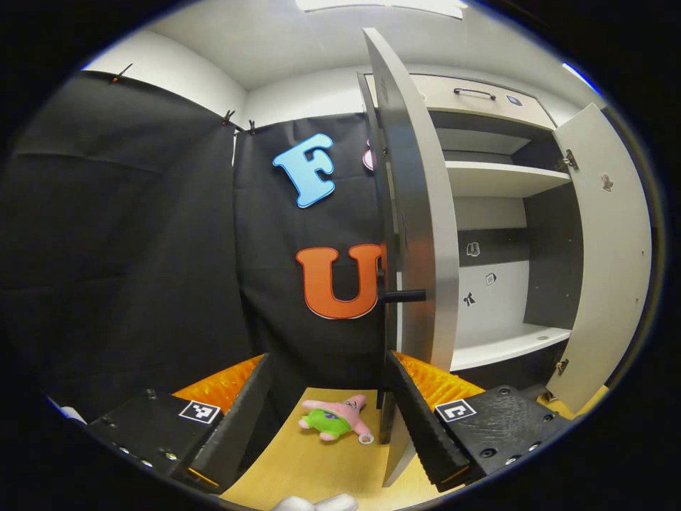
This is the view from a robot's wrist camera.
Which would the camera see as farther away: the spot at pixel 161,325 or the spot at pixel 296,272? Reply in plain English. The spot at pixel 296,272 lies farther out.
What's farther from the viewpoint: the spot at pixel 298,91 or the spot at pixel 211,344? Reply in plain English. The spot at pixel 298,91 is more distant.
Estimate depth: the spot at pixel 421,403. Reply in plain English. Roughly 3.0 in.
Guess how far the spot at pixel 485,235 is from the lens. Reply in plain English. Looks like 21.2 in.
